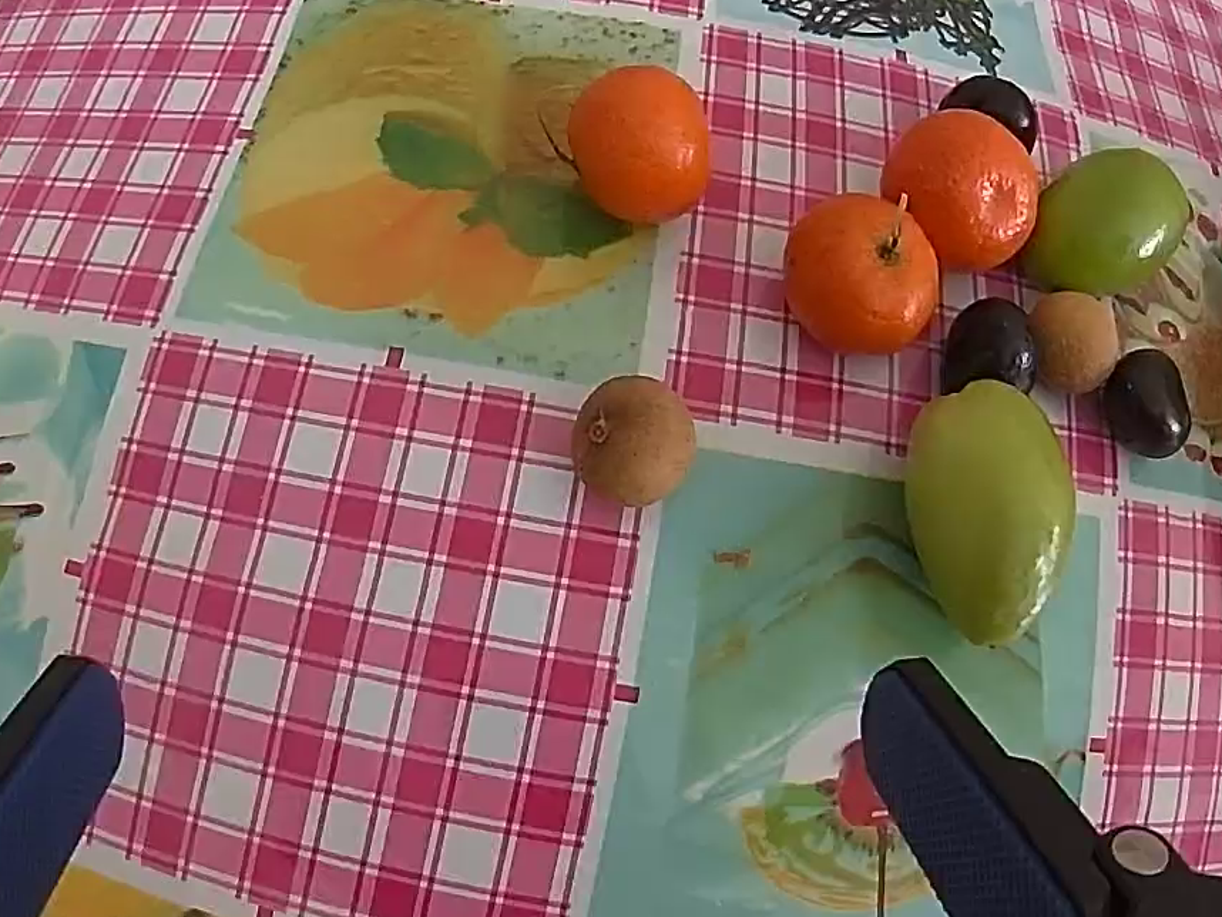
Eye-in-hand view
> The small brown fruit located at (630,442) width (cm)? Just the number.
2.5
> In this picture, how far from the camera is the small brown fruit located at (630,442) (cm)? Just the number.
17.0
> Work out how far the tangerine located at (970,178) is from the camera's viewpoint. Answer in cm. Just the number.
17.5
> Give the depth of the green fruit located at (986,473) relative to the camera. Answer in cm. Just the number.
15.2
